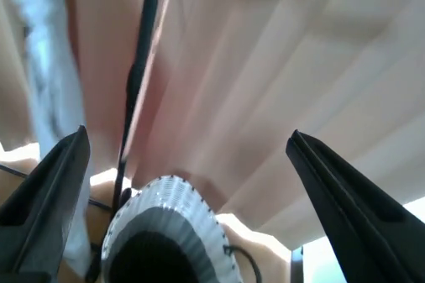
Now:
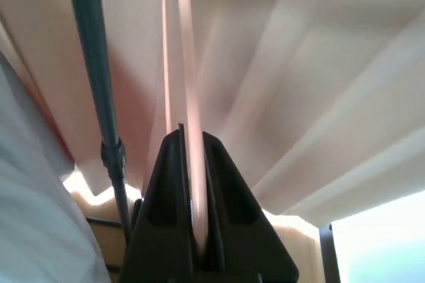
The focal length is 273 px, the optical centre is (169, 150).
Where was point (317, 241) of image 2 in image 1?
[287, 263]
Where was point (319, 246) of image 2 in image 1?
[289, 269]
